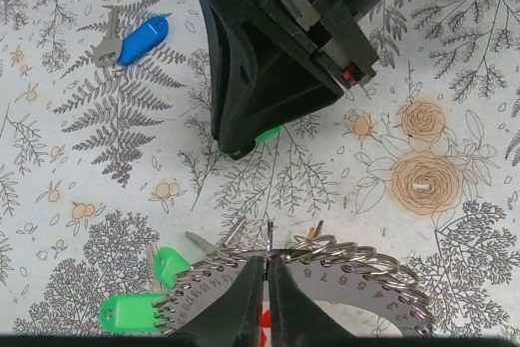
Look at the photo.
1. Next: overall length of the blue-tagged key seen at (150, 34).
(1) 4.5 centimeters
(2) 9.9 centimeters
1
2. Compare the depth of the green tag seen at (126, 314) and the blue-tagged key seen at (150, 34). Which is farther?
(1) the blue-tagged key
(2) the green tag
1
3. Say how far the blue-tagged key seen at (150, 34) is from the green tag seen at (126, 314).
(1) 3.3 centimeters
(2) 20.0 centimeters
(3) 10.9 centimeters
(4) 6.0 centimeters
2
